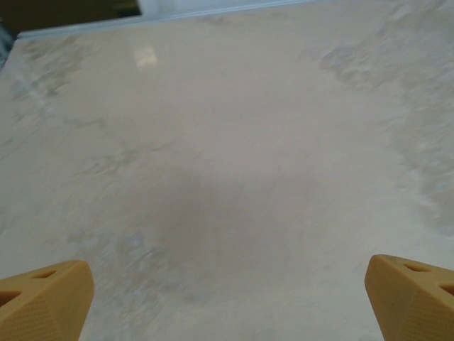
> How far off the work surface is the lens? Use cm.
24.3 centimeters
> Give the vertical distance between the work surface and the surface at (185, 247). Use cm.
0.0 centimeters
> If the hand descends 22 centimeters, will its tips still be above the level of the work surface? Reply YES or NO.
NO
